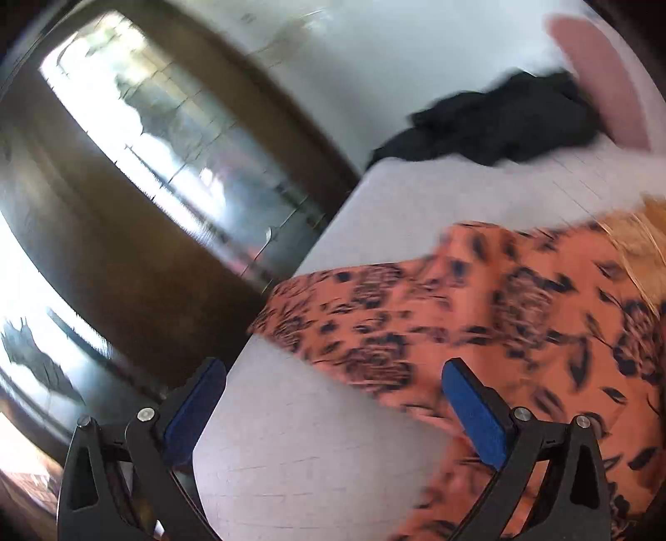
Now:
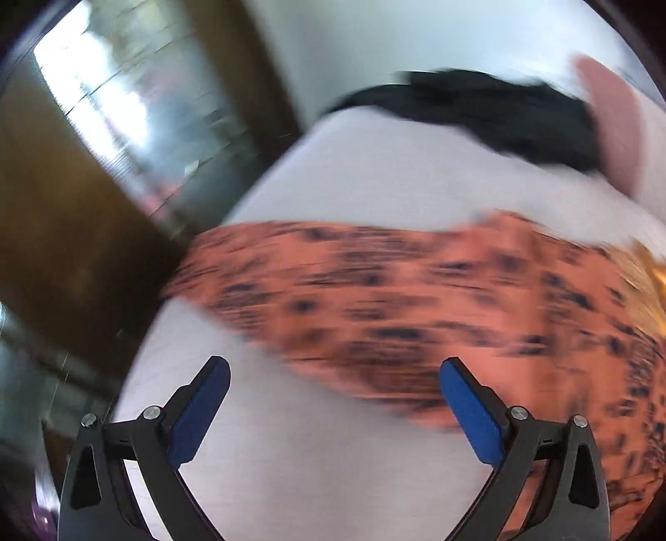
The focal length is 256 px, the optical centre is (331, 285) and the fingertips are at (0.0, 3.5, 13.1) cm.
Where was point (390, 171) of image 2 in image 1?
[399, 213]
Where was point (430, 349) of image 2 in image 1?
[405, 350]
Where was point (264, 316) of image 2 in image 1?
[302, 337]
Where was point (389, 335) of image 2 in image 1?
[378, 341]
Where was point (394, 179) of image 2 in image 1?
[401, 220]
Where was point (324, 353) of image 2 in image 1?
[334, 357]
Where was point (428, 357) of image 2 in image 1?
[403, 356]
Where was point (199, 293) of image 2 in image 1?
[267, 327]
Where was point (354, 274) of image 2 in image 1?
[362, 301]
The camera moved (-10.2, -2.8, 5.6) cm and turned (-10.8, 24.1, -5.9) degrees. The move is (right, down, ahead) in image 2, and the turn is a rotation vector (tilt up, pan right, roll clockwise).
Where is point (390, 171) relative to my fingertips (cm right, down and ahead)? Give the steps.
Same point in image 1: (399, 213)
Lens distortion: small
With the camera's turn undone = (399, 213) rotated by (10.8, -24.1, 5.9) degrees = (300, 162)
Disparity in x = 300 - 390 = -90 px
Pixels from centre = 300 - 331 = -31 px
Depth = (focal length · move right - pixels from centre · move ahead) / disparity = (256 · (-10.2) - (-31) · 5.6) / (-90) = (-2611.2 - (-173.6)) / (-90) = -2437.6 / (-90) = 27.1 cm
Right of the camera ≈ 6.8 cm
Down from the camera ≈ -13.3 cm
Offset = (right, down, depth) - fingertips = (6.8, -13.3, 27.1) - (0.0, 3.5, 13.1) = (6.8, -16.8, 14.0) cm
Would the fingertips close on that exact spot? no
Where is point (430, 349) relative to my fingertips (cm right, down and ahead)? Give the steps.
Same point in image 1: (405, 350)
Lens distortion: small
With the camera's turn undone = (405, 350) rotated by (10.8, -24.1, 5.9) degrees = (290, 300)
Disparity in x = 290 - 430 = -140 px
Pixels from centre = 290 - 331 = -41 px
Depth = (focal length · move right - pixels from centre · move ahead) / disparity = (256 · (-10.2) - (-41) · 5.6) / (-140) = (-2611.2 - (-229.6)) / (-140) = -2381.6 / (-140) = 17.0 cm
Right of the camera ≈ 7.1 cm
Down from the camera ≈ 4.6 cm
Offset = (right, down, depth) - fingertips = (7.1, 4.6, 17.0) - (0.0, 3.5, 13.1) = (7.1, 1.1, 3.9) cm
Would the fingertips close on that exact spot? no
